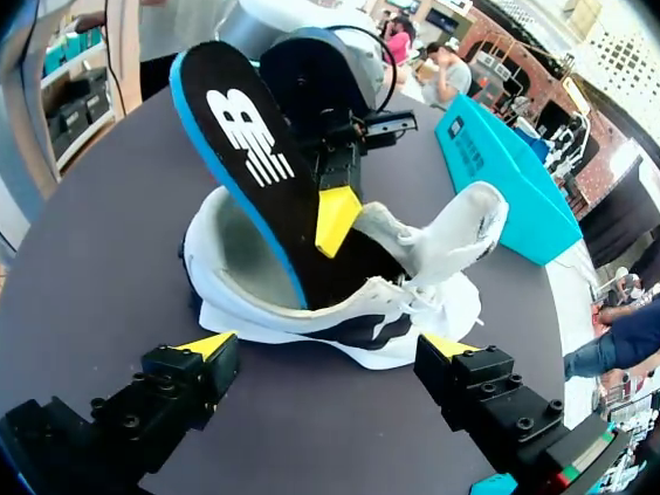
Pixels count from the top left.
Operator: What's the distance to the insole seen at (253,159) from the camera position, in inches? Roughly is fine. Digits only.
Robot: 4
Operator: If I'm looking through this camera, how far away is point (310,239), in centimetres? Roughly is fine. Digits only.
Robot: 13
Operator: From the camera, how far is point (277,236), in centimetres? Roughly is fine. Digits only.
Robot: 10
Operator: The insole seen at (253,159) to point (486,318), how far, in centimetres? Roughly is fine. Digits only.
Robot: 35
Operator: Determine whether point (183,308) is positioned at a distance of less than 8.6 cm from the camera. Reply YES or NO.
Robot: NO.
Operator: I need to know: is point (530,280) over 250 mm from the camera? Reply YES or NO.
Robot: YES.
